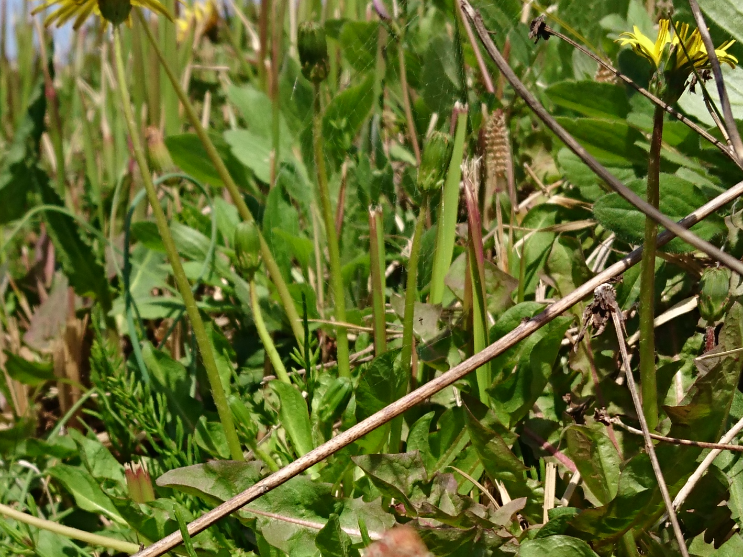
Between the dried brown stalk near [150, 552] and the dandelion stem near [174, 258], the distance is 74 millimetres.
